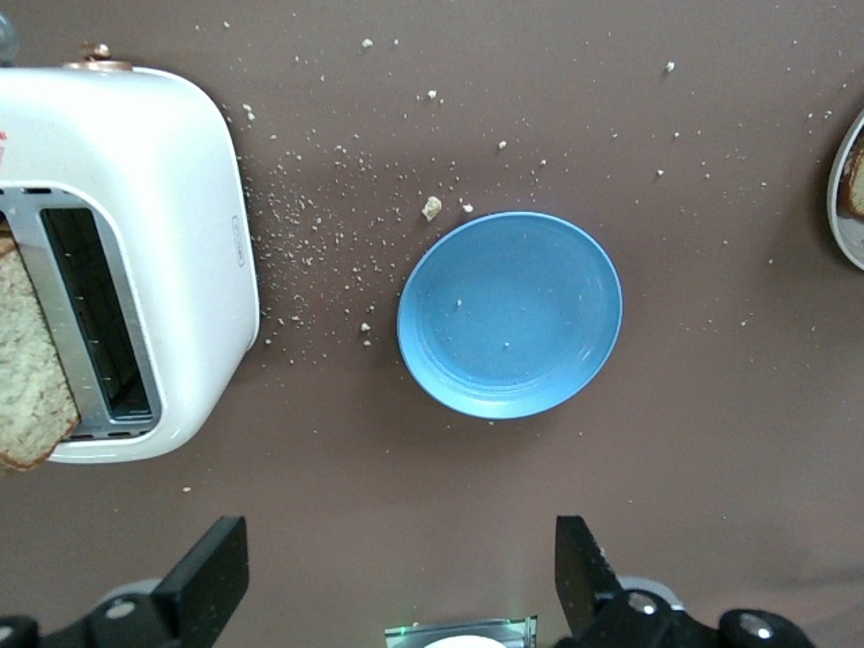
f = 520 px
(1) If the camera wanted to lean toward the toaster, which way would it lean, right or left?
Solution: Left.
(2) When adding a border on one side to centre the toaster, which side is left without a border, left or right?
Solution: Right.
